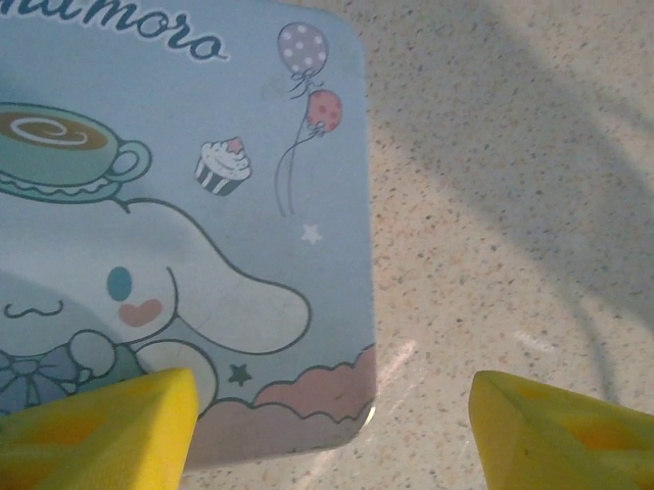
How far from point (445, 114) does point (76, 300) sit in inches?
7.94

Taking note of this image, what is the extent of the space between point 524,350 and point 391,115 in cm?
14.9

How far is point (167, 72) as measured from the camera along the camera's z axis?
0.104 metres

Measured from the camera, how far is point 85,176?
0.312 feet

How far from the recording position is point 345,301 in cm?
11.2

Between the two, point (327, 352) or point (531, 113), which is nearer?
point (327, 352)

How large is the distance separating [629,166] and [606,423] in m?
0.266

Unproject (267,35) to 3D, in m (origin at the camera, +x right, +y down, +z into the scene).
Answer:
(-0.017, -0.061, 0.114)

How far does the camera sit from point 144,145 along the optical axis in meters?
0.100

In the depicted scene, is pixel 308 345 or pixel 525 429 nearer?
pixel 525 429

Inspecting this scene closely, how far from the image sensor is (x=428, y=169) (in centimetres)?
21.6

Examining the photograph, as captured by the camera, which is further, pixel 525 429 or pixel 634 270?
pixel 634 270

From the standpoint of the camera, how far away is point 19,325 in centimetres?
8.7

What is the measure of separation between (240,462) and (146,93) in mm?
97

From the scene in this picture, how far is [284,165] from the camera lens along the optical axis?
112 mm

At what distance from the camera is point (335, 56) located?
0.120m

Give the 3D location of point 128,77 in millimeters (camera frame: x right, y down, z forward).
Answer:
(-51, -43, 101)

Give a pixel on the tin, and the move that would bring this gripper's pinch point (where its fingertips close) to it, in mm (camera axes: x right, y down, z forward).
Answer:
(203, 203), offset (-33, -45, 10)
